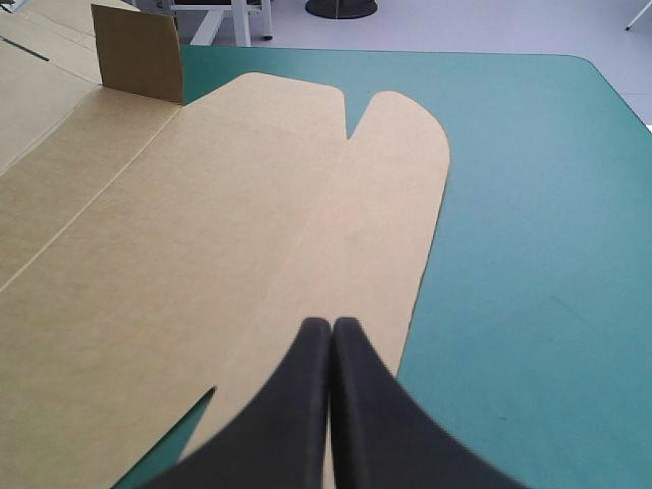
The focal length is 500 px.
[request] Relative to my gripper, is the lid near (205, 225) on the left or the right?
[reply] Left, as far as I can tell.
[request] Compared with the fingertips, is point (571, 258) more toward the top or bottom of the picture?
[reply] Point (571, 258) is closer to the top edge than the fingertips.
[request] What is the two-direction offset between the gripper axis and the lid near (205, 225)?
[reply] Shift 0.099 m left and 0.075 m down.
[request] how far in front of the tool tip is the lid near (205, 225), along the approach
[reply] About 0.277 m along the axis.
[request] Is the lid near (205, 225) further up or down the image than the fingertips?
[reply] The lid near (205, 225) is further up in the image.
